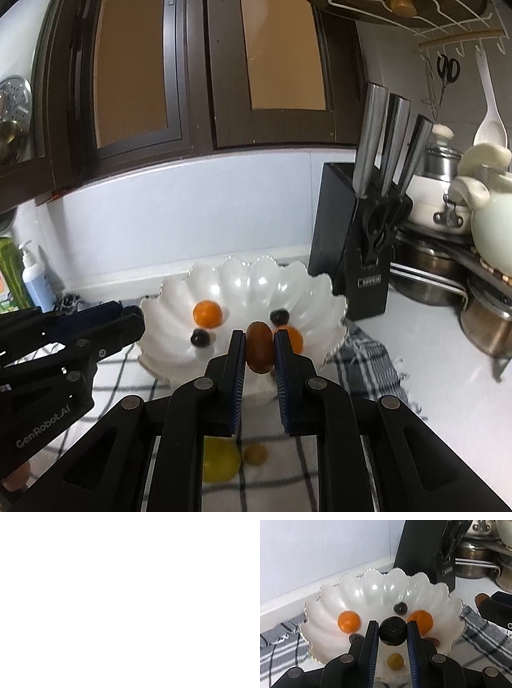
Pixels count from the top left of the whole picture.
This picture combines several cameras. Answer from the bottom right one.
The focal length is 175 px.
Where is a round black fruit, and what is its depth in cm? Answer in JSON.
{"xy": [393, 634], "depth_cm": 11.9}
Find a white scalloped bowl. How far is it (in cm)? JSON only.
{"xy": [366, 592], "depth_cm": 39.7}
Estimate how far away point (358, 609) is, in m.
0.376
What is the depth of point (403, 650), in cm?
28.3
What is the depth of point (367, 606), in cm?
38.6
